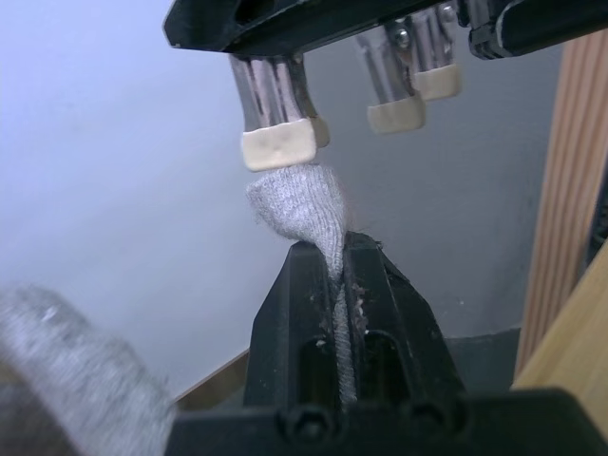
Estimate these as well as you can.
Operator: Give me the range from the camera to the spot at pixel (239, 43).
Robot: ~8.3 cm
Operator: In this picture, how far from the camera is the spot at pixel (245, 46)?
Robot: ~8.6 cm
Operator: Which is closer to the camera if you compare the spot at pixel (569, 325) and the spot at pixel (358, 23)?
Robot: The spot at pixel (358, 23)
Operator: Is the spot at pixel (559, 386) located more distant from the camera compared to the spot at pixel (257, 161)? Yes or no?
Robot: Yes
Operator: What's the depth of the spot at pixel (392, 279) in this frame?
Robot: ~7.6 cm
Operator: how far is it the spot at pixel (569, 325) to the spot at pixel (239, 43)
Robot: ~30.0 cm
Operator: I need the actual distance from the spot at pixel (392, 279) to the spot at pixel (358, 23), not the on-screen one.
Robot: ~5.7 cm
